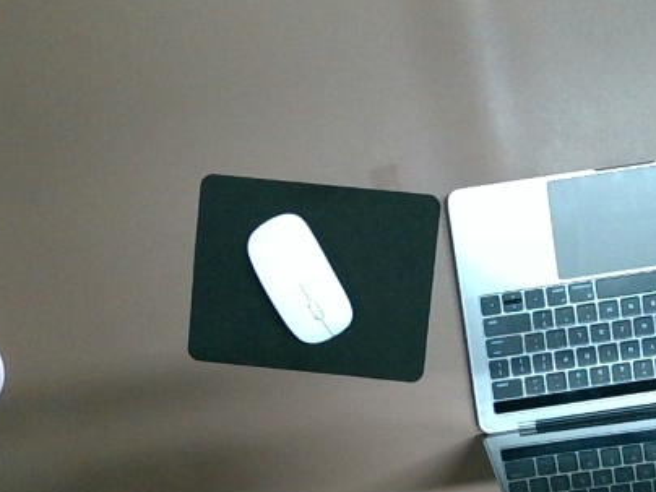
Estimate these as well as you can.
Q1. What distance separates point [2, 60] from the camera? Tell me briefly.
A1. 574 millimeters, roughly.

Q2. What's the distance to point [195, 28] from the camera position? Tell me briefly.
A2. Point [195, 28] sits about 555 millimeters away.

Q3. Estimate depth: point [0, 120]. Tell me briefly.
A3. Approximately 573 millimeters.

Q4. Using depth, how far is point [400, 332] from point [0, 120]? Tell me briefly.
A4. They're about 385 millimeters apart.

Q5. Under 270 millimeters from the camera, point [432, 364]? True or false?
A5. False.

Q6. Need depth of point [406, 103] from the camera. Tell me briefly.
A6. Approximately 533 millimeters.

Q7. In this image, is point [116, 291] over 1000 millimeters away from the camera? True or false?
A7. False.

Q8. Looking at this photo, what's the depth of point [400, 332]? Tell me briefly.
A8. Approximately 531 millimeters.

